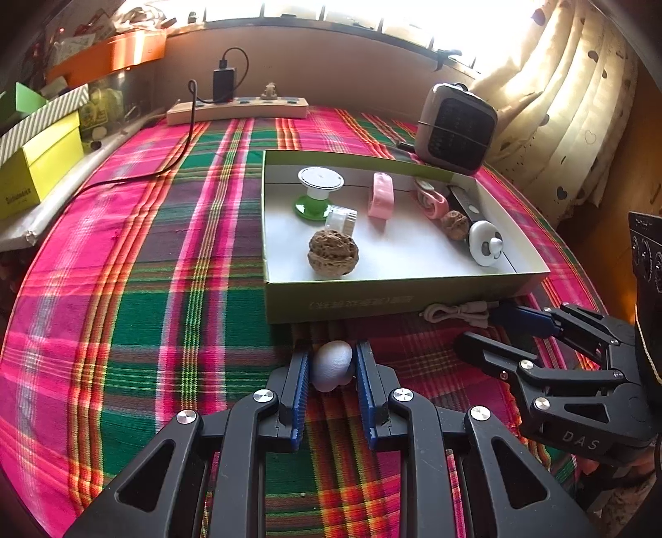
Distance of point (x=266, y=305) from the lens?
5 in
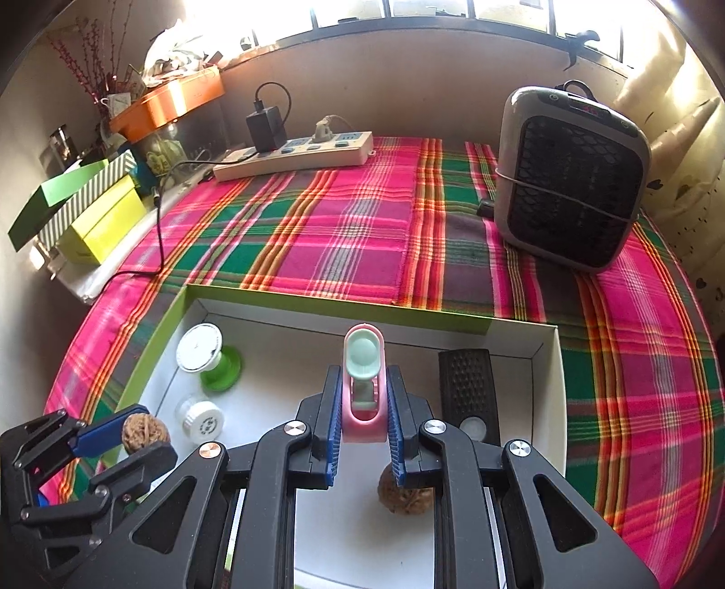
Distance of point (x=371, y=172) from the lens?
12 in
